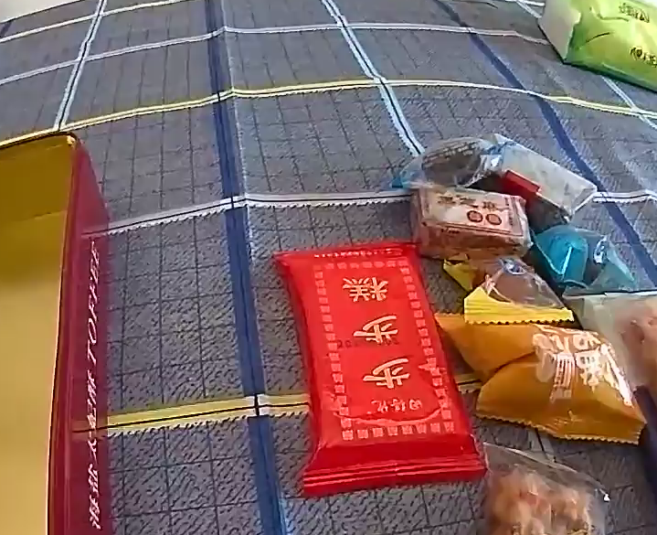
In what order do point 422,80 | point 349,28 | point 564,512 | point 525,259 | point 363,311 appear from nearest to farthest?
point 564,512 → point 363,311 → point 525,259 → point 422,80 → point 349,28

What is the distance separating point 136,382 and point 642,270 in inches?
9.83

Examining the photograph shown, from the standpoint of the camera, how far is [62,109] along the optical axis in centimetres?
34.6

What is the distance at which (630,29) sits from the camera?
1.285 ft

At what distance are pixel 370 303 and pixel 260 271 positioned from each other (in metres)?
0.05

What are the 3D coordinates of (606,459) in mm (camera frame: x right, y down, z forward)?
(110, 67, 191)

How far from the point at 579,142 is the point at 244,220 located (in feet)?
0.74

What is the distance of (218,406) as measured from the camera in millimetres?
198

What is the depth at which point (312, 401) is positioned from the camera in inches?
7.45

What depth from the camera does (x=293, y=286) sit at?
224mm

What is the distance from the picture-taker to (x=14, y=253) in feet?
0.82

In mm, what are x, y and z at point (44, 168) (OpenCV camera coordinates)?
(-133, -54, 245)

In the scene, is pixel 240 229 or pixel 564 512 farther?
pixel 240 229

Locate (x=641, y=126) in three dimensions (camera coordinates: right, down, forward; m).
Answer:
(0.231, -0.119, 0.368)

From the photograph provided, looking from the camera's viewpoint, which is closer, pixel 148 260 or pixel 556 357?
pixel 556 357

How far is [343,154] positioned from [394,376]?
0.490 feet

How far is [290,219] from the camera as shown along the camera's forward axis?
0.873ft

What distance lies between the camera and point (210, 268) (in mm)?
245

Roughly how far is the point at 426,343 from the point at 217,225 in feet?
0.37

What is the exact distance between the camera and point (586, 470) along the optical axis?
187mm

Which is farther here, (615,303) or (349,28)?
(349,28)

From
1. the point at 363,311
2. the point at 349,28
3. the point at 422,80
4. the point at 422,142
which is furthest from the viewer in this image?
the point at 349,28

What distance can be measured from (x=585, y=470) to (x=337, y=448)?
0.319 ft
